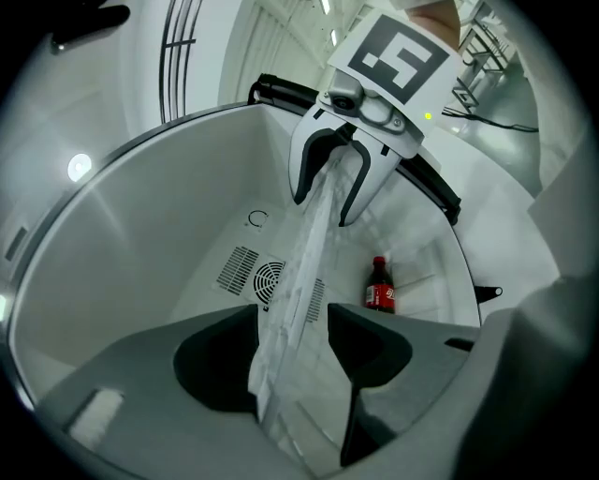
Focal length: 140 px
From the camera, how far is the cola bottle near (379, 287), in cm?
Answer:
25.8 centimeters.
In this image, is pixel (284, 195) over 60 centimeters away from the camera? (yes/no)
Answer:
No.
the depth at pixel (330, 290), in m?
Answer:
0.282 meters.
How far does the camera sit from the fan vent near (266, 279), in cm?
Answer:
24.6 centimeters.
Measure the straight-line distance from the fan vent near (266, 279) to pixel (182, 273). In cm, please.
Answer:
13.9 centimeters.
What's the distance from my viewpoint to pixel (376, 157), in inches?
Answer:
4.3 inches.
